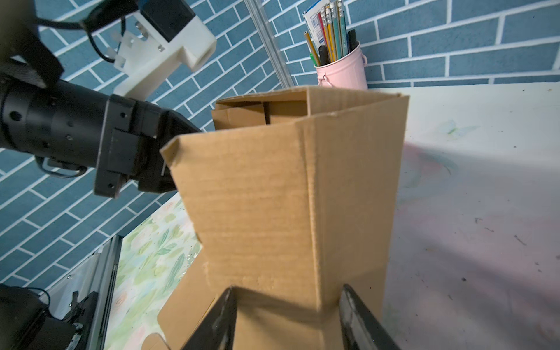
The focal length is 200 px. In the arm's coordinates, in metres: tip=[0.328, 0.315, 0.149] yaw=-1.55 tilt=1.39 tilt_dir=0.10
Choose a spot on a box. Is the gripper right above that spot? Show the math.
Box: pixel (286, 183)
Going straight down, the gripper lands at: (282, 296)
Offset right in the image ≈ 0.026 m
Offset up in the image ≈ 0.008 m
Image right, in the arm's axes = (cos(yaw), sin(yaw)) = (cos(-1.55), sin(-1.55)) = (0.021, -1.000)
Image up, in the arm's axes = (-sin(yaw), cos(yaw)) = (1.000, 0.021)
Move = offset right × image right + offset up × image up = 0.026 × (0.021, -1.000) + 0.008 × (1.000, 0.021) = (0.009, -0.026) m
New position = tip + move = (0.328, 0.315) + (0.009, -0.026) = (0.337, 0.289) m
Length of the move = √(0.009² + (-0.026)²) = 0.028 m
Lined up (within 0.02 m)? 0.028 ≥ 0.02, so no
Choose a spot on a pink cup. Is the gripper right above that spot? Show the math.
Pink cup: pixel (343, 73)
Going straight down, the gripper lands at: (282, 296)
Offset right in the image ≈ 0.118 m
Offset up in the image ≈ 0.386 m
Image right, in the arm's axes = (cos(yaw), sin(yaw)) = (cos(-1.55), sin(-1.55)) = (0.021, -1.000)
Image up, in the arm's axes = (-sin(yaw), cos(yaw)) = (1.000, 0.021)
Move = offset right × image right + offset up × image up = 0.118 × (0.021, -1.000) + 0.386 × (1.000, 0.021) = (0.388, -0.110) m
New position = tip + move = (0.328, 0.315) + (0.388, -0.110) = (0.716, 0.205) m
Length of the move = √(0.388² + (-0.110)²) = 0.403 m
Lined up (within 0.02 m)? 0.403 ≥ 0.02, so no
